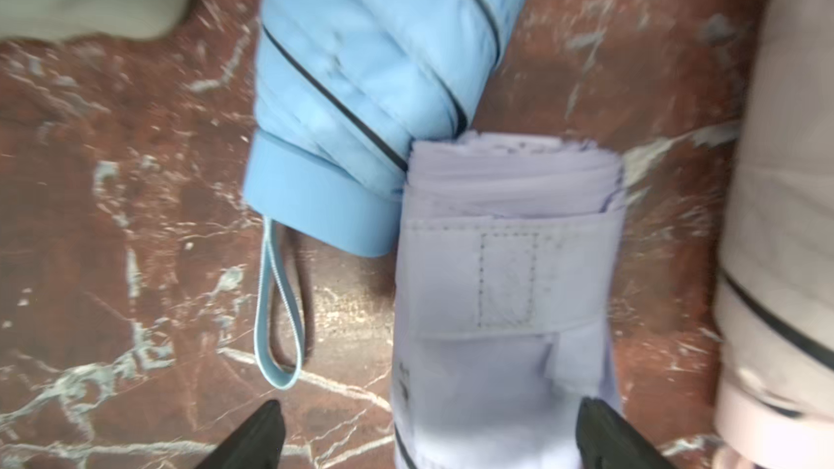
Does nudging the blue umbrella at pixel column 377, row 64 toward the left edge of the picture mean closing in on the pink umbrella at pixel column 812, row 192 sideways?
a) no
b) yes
a) no

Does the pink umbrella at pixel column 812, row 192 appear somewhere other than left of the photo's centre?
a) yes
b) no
a) yes

